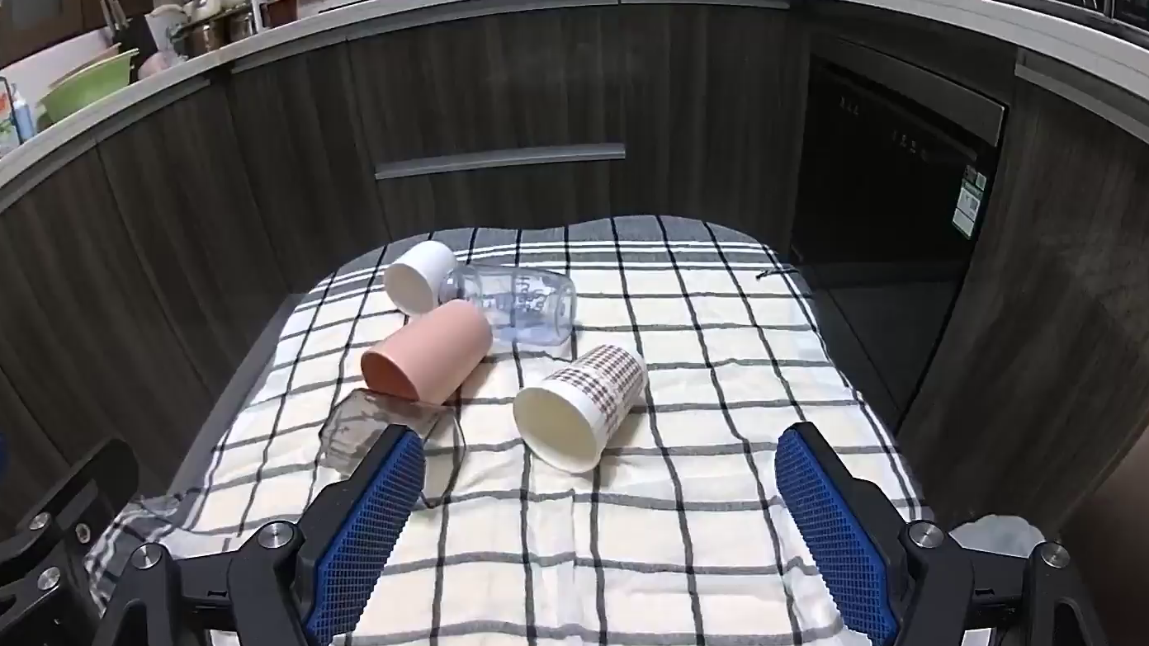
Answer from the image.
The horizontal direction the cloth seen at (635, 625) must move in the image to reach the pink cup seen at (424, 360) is left.
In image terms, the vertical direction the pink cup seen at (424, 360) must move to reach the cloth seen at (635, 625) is down.
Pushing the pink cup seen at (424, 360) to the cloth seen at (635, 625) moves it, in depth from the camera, closer
